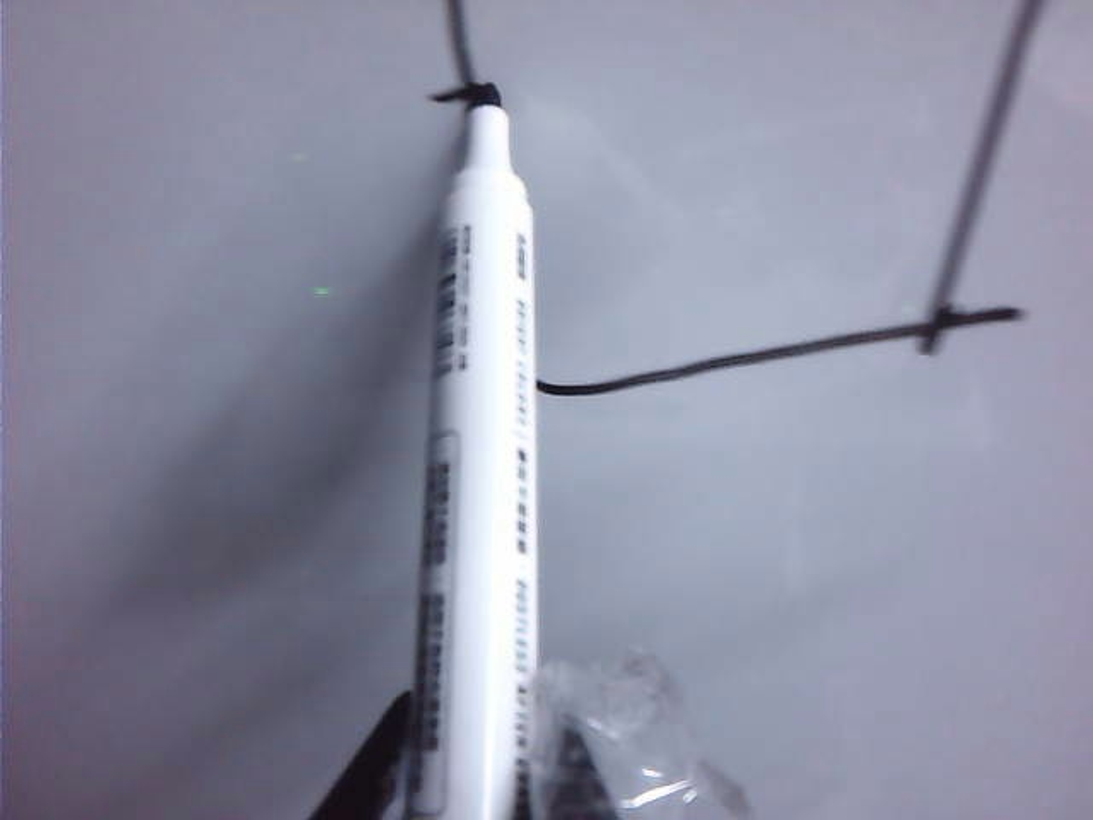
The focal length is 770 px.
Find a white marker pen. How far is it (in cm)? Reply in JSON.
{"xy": [475, 619], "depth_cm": 8.9}
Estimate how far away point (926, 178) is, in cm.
13.1
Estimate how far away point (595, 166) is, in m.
0.134
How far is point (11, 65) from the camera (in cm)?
14.0
